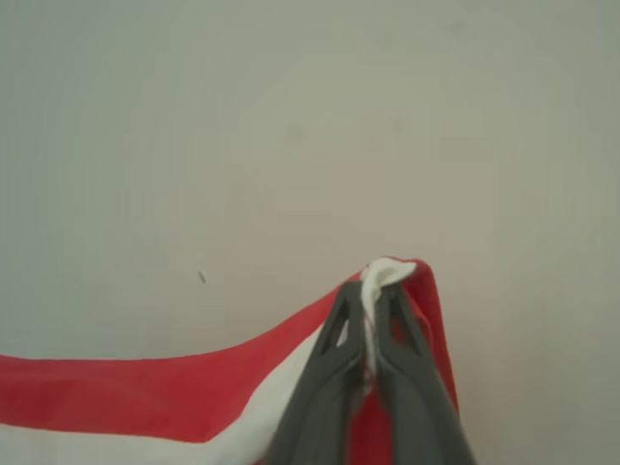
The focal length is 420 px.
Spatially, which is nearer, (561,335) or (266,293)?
(561,335)

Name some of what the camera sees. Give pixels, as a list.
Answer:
- garment (56, 393)

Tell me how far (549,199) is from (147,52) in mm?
334

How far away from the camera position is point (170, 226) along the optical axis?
0.29 meters

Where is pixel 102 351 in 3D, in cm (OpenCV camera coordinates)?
(-12.1, 7.1, 26.6)

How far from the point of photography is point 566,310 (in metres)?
0.17

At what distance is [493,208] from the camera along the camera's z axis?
25.9 cm

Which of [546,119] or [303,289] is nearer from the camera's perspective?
[303,289]

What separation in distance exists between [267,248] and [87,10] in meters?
0.30

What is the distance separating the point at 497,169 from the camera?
0.27 m

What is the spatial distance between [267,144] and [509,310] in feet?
0.71

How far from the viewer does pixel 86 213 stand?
321mm

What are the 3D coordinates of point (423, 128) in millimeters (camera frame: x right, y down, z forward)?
(81, -75, 292)

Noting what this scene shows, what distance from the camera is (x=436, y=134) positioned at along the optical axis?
28.8 cm

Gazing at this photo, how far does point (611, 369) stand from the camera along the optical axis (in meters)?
0.17

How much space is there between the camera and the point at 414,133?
0.29 meters

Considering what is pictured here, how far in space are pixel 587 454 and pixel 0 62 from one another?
0.53 meters

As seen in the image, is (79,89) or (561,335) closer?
(561,335)
